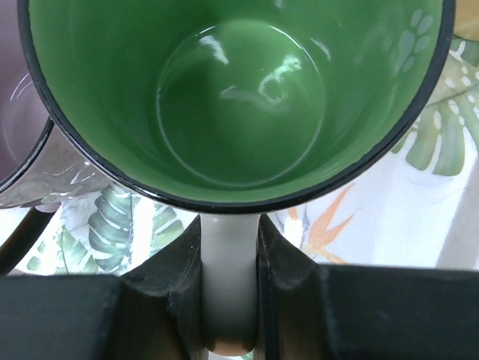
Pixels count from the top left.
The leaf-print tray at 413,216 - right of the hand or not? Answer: Yes.
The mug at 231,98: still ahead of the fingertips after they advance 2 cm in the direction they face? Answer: Yes.
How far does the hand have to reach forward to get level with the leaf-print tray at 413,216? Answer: Approximately 16 mm.
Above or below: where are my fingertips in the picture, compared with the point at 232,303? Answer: Above.
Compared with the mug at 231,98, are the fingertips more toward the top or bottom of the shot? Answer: Bottom.
